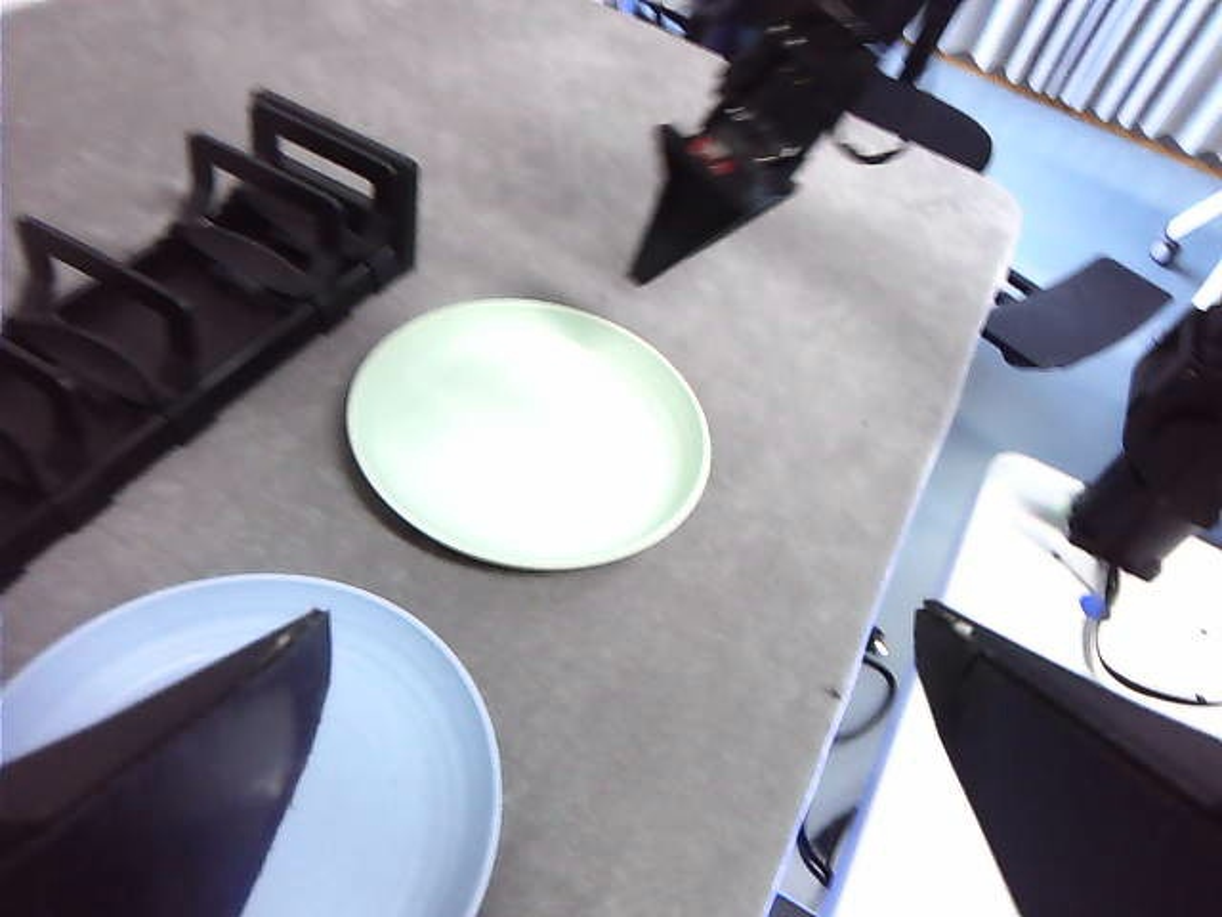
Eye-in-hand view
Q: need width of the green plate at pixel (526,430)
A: About 209 mm
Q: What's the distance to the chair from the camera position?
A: About 1309 mm
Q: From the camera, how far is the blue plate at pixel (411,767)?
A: About 368 mm
